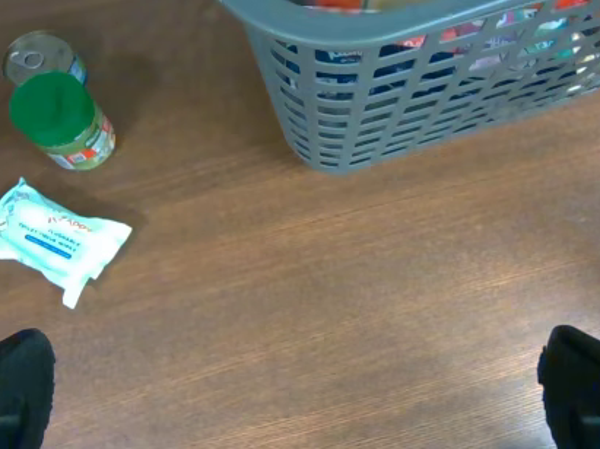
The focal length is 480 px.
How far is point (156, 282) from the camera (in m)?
0.441
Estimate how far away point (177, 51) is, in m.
0.539
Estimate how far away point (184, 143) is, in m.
0.495
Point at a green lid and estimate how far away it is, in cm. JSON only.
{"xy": [51, 101], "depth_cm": 41.8}
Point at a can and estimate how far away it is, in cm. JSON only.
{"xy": [38, 54], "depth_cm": 49.5}
